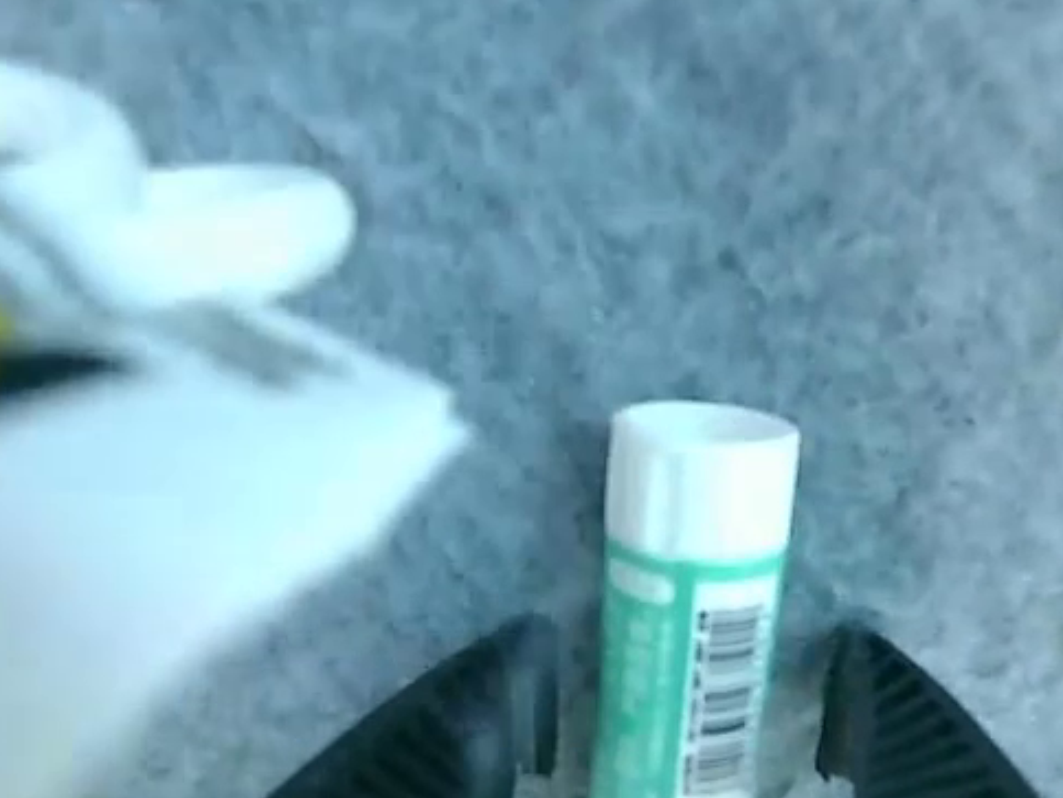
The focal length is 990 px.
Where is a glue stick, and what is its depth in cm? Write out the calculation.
Location: (699, 634)
Edge pixels: (600, 690), (764, 701)
Size in pixels = √((764 - 600)² + (701 - 690)²) = 164 px
Physical size ≈ 1.8 cm
Distance = focal length · physical size / size in pixels = 990 · 1.8 / 164 = 10.9 cm
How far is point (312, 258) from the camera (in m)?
0.108
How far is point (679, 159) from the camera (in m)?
0.106
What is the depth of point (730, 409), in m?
0.108
